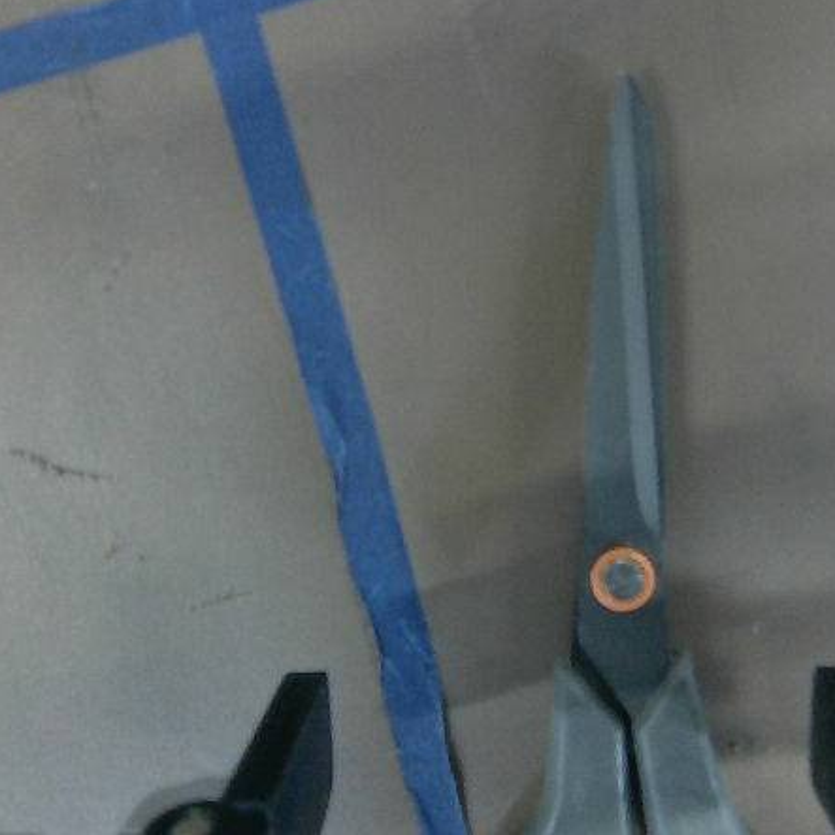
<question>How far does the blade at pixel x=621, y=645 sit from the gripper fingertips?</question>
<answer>1.9 cm</answer>
